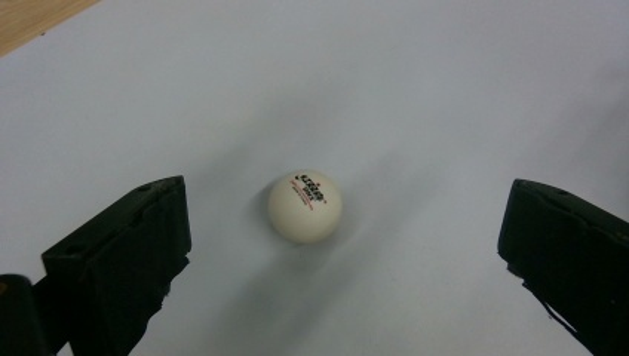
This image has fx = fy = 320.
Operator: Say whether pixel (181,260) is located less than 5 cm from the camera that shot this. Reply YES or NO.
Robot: NO.
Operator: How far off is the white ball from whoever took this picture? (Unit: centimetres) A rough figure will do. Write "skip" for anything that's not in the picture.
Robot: 16
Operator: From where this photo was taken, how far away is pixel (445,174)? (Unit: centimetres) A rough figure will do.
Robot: 21
